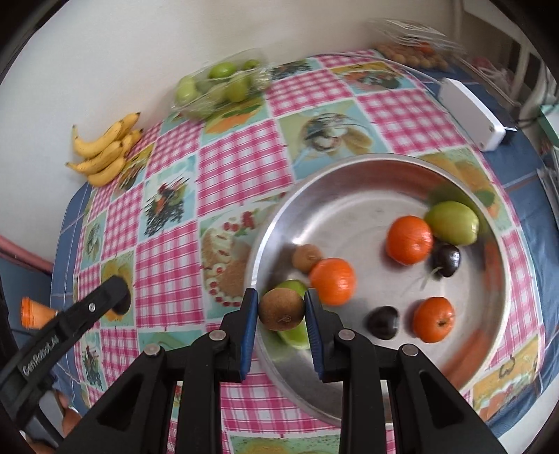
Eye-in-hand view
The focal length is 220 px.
1. Please tell me the depth of the point at 256,243 as seen from the camera.
Approx. 0.175 m.
2. Say the depth of the point at 233,109.
Approx. 0.306 m.
3. What's the z-distance of the point at 300,367 from the camera?
Approx. 0.150 m.
4. Find the distance between the point at 364,152 and the camera.
Approx. 0.210 m.
5. Tell me the distance from the viewpoint to the point at 250,265.
Approx. 0.170 m.
6. Give me the range from the camera to the point at 225,293.
Approx. 0.204 m.
7. What's the distance to the point at 404,293 from the camera position?
Approx. 0.156 m.
